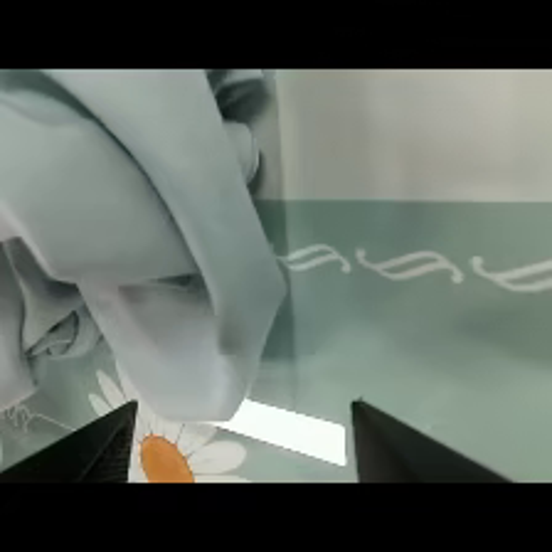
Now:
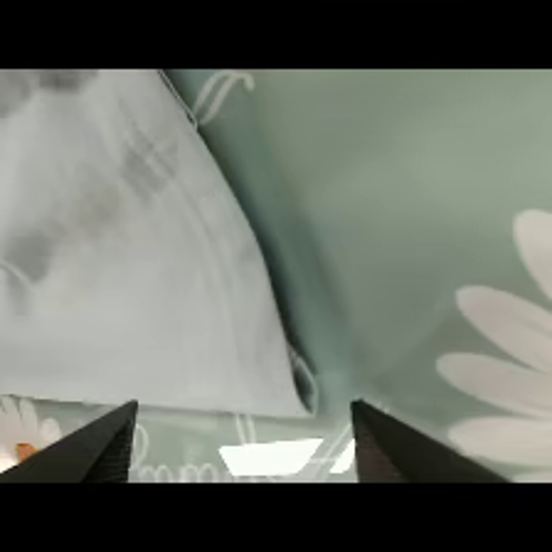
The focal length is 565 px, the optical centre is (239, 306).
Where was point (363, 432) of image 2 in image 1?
on the gripper
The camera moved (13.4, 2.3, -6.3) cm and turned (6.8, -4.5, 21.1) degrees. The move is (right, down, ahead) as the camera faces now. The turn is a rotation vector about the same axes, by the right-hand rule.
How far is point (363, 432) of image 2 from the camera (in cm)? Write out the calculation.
Same point in image 1: it moves with the camera, so can't triangulate
Depth by eye ≈ 18.2 cm
